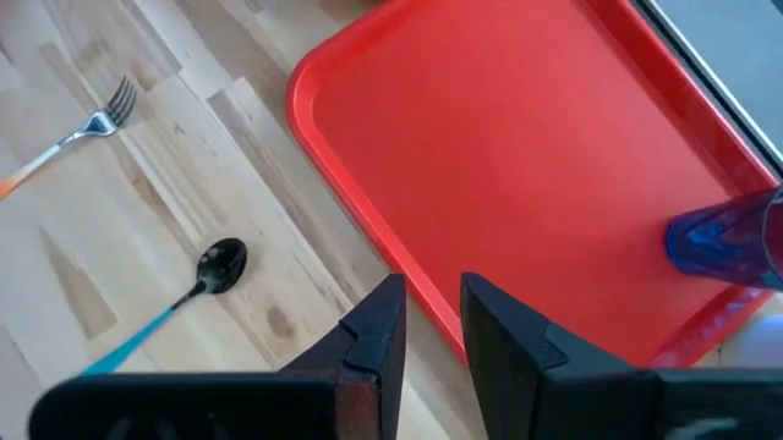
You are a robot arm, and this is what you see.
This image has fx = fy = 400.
Operator: Suppose the teal handle at (104, 362) is pushed on its left side, camera view. Does it slide toward the spoon at (224, 258)?
Robot: yes
Operator: If a level laser beam moves downward across the image from its top, which of the teal handle at (104, 362) or the spoon at (224, 258) does it cross first?
Robot: the spoon
Operator: If your eyes travel down the frame, which of the spoon at (224, 258) or the teal handle at (104, 362) is the final one they meet?
Robot: the teal handle
Operator: Which direction, left or right, would the teal handle at (104, 362) need to go to end up on the other side of the spoon at (224, 258) as seen by the camera?
Robot: right
Operator: Could the gripper sweep through the whole right half of the photo and hit the fork at (107, 120)?
Robot: no
Operator: If the fork at (107, 120) were moved to the opposite side of the gripper, would it then be to the right of the gripper from the camera's view?
Robot: yes
